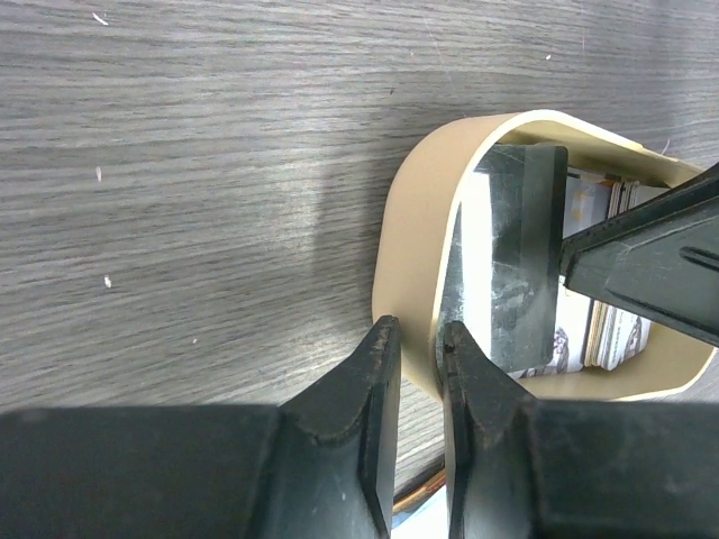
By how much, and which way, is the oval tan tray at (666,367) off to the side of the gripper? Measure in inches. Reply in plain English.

The lateral shift required before the jaws line up with the oval tan tray at (666,367) is 4.9 inches right.

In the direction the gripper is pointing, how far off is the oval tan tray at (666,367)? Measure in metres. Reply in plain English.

The remaining forward travel before the fingers are even with the oval tan tray at (666,367) is 0.039 metres.

